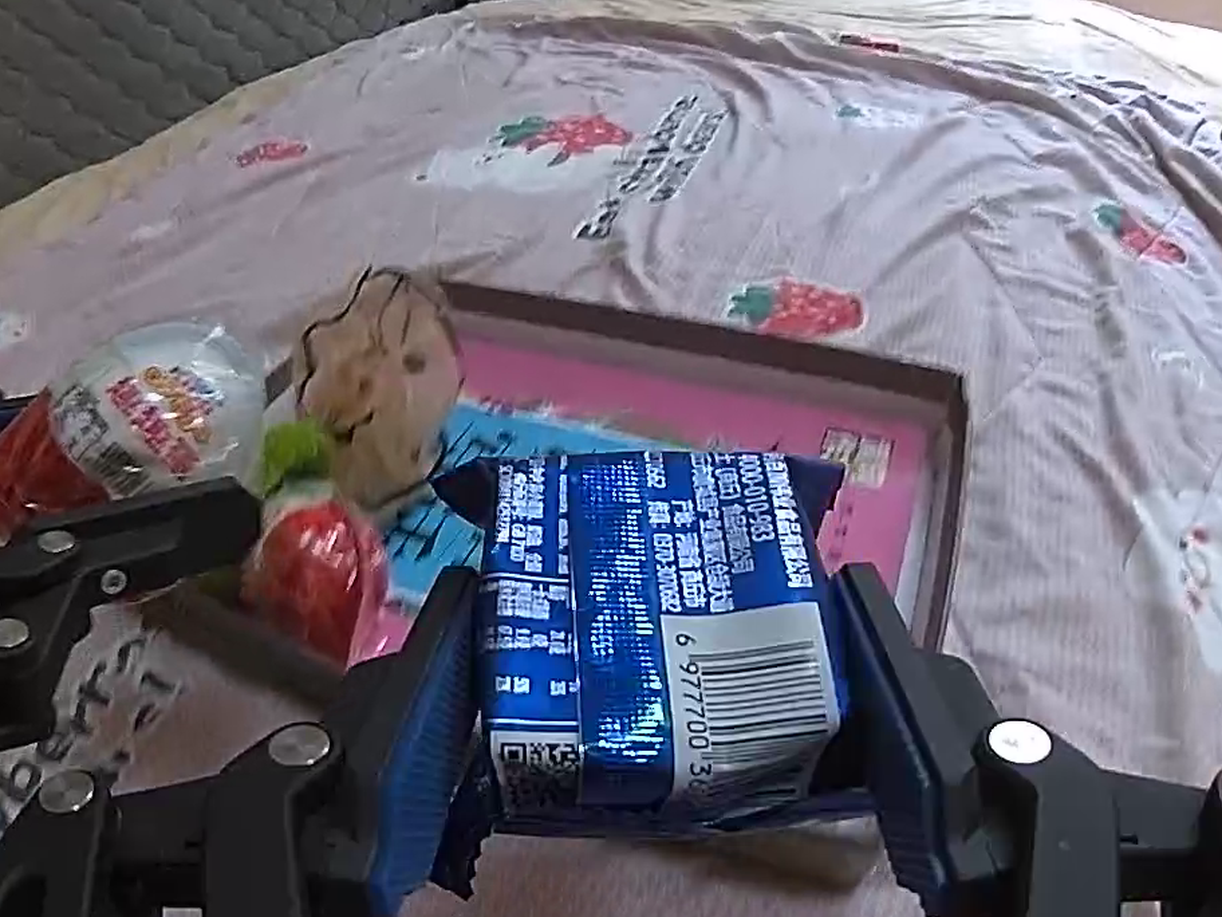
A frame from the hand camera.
The true width of the blue snack packet at 658,653 is 4 cm.
